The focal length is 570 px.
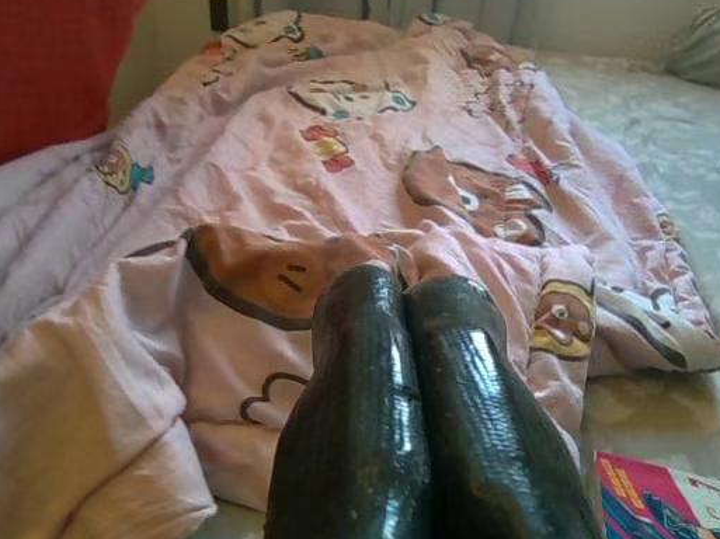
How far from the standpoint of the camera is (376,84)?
0.96m

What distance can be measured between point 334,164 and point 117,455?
49.6 cm

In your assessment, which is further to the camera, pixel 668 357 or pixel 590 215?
pixel 590 215

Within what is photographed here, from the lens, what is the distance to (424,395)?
68mm

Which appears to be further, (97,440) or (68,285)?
(68,285)

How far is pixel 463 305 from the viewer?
8.2 centimetres

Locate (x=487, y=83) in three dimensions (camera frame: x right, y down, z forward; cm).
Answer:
(22.7, -33.0, 100.3)

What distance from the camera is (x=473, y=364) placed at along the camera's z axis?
0.07 m

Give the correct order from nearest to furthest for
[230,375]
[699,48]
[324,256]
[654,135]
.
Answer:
[230,375]
[324,256]
[654,135]
[699,48]

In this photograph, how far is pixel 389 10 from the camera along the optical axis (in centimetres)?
136.6

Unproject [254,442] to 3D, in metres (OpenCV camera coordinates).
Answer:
(-0.065, 0.106, 0.345)

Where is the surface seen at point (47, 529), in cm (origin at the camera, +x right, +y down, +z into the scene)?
(-15.1, 12.6, 27.1)

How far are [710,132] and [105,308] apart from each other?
3.514 feet

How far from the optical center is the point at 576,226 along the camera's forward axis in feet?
2.12

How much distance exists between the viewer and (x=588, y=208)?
0.67 meters

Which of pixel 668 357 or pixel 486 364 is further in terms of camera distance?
pixel 668 357

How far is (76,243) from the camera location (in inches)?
19.16

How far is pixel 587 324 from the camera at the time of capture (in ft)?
1.38

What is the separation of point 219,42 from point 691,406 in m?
0.98

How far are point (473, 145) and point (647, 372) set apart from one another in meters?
0.43

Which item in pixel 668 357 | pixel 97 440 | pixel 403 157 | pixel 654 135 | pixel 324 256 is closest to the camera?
pixel 97 440

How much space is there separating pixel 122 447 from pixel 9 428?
0.06m

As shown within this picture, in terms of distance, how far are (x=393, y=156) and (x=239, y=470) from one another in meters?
0.50
